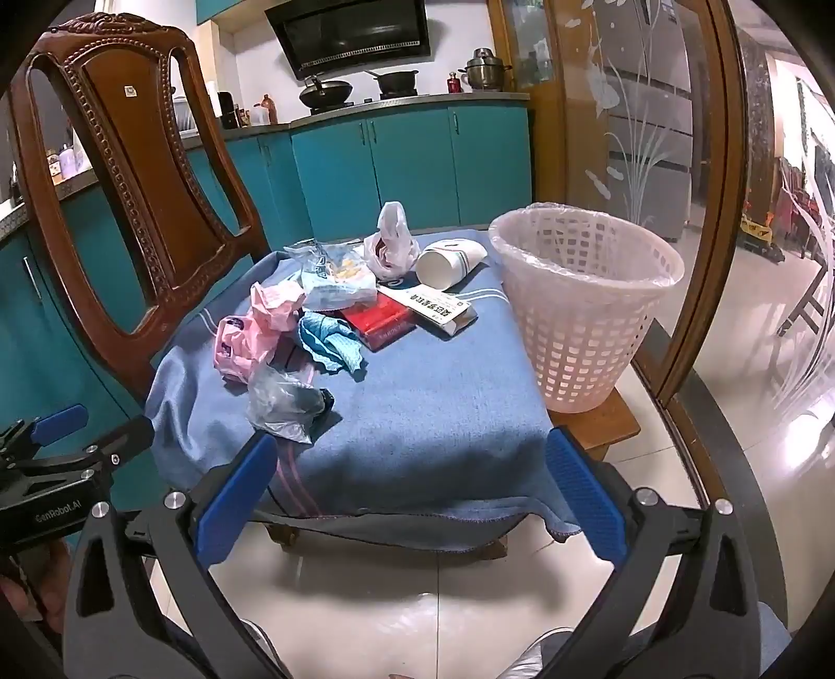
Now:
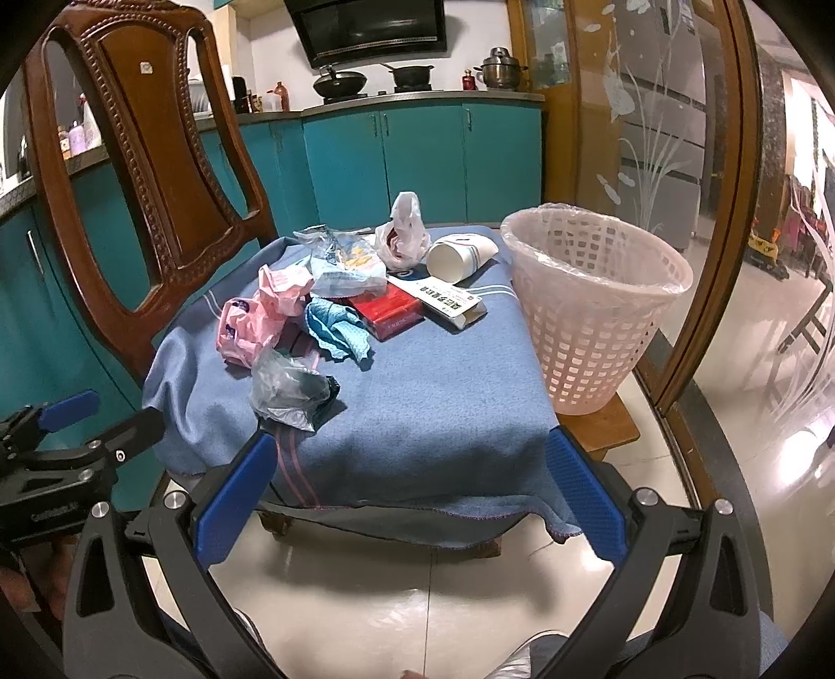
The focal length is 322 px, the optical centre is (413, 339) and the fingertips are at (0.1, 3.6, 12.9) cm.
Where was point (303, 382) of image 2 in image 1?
[297, 396]
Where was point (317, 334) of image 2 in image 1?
[310, 347]
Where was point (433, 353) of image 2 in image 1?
[426, 360]
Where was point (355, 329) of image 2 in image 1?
[347, 341]
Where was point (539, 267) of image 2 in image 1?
[528, 269]
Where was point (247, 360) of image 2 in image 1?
[243, 376]
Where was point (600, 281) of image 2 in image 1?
[589, 279]
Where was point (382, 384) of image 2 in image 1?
[375, 393]
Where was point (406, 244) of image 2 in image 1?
[395, 253]
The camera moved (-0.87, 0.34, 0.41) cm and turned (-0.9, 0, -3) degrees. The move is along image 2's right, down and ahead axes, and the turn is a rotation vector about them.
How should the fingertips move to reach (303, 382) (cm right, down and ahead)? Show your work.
Match in image 1: (297, 396)
Lens distortion: small
With the camera's turn undone = (297, 396) rotated by (0.9, 0, 3) degrees = (295, 385)
Shift in x = 295 - 303 = -8 px, too small to triangulate
Depth ≈ 23.2 cm
Right of the camera ≈ -8.3 cm
Down from the camera ≈ 3.2 cm
Offset = (right, down, depth) - fingertips = (-8.3, 3.2, 23.2) - (0.1, 3.6, 12.9) = (-8.4, -0.4, 10.3) cm
Is that point where the fingertips would close? no
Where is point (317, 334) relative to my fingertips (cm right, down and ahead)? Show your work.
Match in image 1: (310, 347)
Lens distortion: small
With the camera's turn undone = (310, 347) rotated by (0.9, 0, 3) degrees = (310, 337)
Shift in x = 310 - 317 = -7 px, too small to triangulate
Depth ≈ 30.6 cm
Right of the camera ≈ -9.4 cm
Down from the camera ≈ -0.5 cm
Offset = (right, down, depth) - fingertips = (-9.4, -0.5, 30.6) - (0.1, 3.6, 12.9) = (-9.5, -4.1, 17.7) cm
Is that point where the fingertips would close? no
